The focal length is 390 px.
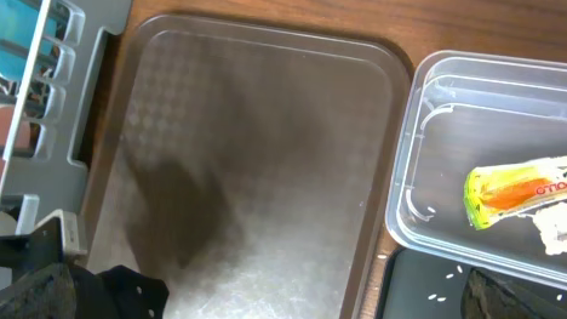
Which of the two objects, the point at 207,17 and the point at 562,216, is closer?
the point at 562,216

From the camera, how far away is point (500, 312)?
87mm

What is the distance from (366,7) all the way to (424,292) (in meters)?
0.268

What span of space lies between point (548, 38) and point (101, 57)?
1.415 ft

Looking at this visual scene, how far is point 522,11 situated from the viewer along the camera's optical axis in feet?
1.156

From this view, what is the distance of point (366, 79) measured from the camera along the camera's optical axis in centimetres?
37.5

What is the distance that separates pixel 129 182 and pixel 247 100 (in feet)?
0.520

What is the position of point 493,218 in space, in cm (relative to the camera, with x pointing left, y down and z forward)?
(-16.6, 4.7, 31.8)

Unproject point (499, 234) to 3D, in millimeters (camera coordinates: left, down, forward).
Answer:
(-181, 63, 337)

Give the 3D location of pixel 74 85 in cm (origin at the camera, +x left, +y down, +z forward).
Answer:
(21.5, -7.6, 39.1)

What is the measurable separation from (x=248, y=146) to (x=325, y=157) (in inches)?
3.03

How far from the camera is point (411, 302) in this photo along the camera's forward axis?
0.350 metres

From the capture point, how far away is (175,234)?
403 mm

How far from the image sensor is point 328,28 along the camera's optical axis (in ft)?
1.274

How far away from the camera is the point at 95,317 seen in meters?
0.211

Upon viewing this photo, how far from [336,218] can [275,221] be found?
0.190ft

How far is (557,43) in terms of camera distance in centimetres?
34.4

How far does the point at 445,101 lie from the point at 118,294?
0.314 meters

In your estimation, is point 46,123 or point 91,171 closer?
point 46,123

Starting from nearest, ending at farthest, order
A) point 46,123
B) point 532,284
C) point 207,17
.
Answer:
1. point 532,284
2. point 46,123
3. point 207,17

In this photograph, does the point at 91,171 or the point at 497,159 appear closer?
the point at 497,159

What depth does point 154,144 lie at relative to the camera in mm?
417

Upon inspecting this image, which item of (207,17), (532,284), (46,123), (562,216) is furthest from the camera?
(207,17)
